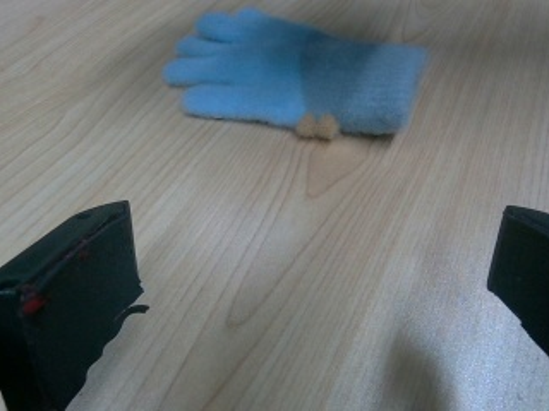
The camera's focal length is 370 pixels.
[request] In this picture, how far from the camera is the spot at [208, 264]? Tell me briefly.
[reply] 132 millimetres or so.
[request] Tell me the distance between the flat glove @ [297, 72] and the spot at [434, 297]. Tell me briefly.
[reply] It's about 116 millimetres.
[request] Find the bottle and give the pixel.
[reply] I don't see the bottle anywhere in the frame.
